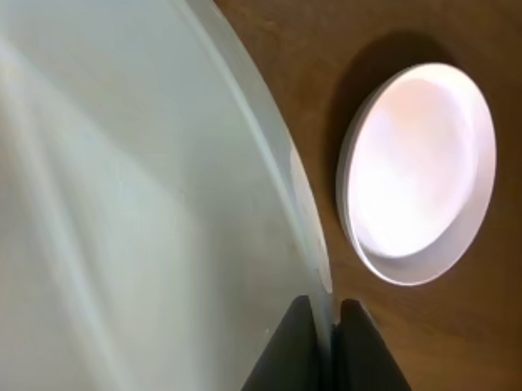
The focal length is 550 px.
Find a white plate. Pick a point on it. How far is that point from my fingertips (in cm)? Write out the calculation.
Where the fingertips would meet: pixel (324, 326), depth ≈ 9.5 cm
White plate: pixel (418, 151), depth ≈ 47.3 cm
Forward = object depth - fingertip depth = 47.3 - 9.5 = 37.8 cm
Right of the fingertips ≈ 8.1 cm
Down from the fingertips ≈ -1.2 cm
Straight-line distance = √(forward² + right² + down²) = √(37.8² + 8.1² + (-1.2)²) = 38.7 cm
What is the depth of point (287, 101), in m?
0.388
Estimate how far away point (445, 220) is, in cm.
50.5
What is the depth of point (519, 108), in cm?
57.9
